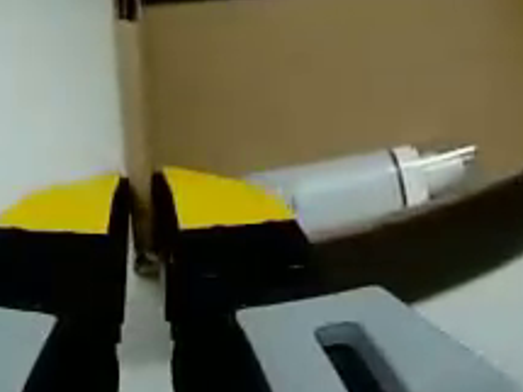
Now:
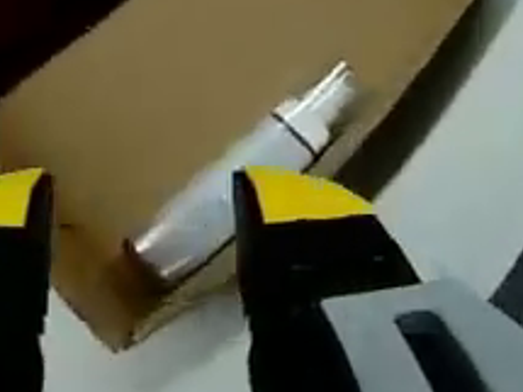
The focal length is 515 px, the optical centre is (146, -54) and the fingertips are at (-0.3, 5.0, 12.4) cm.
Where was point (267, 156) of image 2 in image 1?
[366, 189]
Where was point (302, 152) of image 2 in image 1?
[397, 200]
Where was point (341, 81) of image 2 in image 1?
[461, 160]
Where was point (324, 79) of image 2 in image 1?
[450, 151]
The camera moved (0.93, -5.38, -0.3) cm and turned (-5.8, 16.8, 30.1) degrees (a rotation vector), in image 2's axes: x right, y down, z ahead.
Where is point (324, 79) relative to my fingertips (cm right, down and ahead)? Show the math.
Match in image 1: (450, 151)
Lens distortion: large, but it has little effect on this depth
With the camera's turn undone = (450, 151) rotated by (5.8, -16.8, -30.1) degrees = (312, -44)
Disparity in y = -44 - 79 = -123 px
Pixels from centre = -44 - (-54) = 10 px
Depth = (focal length × move down - pixels from centre × move ahead) / disparity = (515 × (-5.38) - 10 × (-0.3)) / (-123) = (-2770.7 - (-3)) / (-123) = -2767.7 / (-123) = 22.5 cm
Right of the camera ≈ 8.3 cm
Down from the camera ≈ 6.2 cm
Offset = (right, down, depth) - fingertips = (8.3, 6.2, 22.5) - (-0.3, 5.0, 12.4) = (8.6, 1.2, 10.1) cm
Between the fingers? no
